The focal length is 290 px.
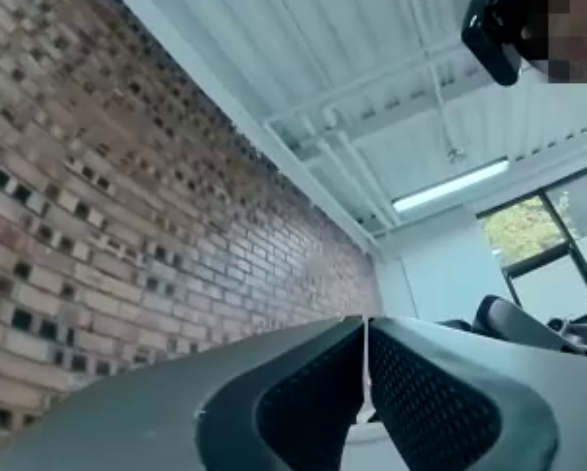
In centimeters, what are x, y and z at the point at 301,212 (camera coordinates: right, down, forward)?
(5.7, -17.5, 225.7)

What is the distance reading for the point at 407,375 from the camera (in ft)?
0.283

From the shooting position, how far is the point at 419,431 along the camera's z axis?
79mm

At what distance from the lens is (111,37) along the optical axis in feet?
3.283

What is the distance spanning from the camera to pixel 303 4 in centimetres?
143.5

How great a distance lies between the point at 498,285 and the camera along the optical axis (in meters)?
2.736

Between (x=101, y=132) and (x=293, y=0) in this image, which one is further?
(x=293, y=0)

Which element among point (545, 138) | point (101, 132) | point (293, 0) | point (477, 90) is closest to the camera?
point (101, 132)

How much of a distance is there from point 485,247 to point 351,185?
1742 millimetres

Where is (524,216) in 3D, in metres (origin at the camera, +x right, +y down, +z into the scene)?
(2.710, -0.103, 2.828)

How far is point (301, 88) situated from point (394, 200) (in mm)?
1366

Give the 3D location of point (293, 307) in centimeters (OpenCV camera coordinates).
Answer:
(-0.5, 41.8, 175.2)

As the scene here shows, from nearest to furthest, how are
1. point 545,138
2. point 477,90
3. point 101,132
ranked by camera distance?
point 101,132 → point 477,90 → point 545,138

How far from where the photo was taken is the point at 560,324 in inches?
8.95

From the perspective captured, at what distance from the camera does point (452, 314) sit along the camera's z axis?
2.880 metres

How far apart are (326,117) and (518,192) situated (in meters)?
2.698

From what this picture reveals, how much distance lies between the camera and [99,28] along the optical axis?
947 millimetres

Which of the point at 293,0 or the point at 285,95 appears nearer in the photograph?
the point at 293,0

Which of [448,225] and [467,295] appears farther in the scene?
[448,225]

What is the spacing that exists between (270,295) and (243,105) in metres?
1.173

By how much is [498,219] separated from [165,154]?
3.485m

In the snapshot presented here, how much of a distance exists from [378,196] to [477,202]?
1.412 meters

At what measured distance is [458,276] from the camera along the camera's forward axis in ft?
9.818
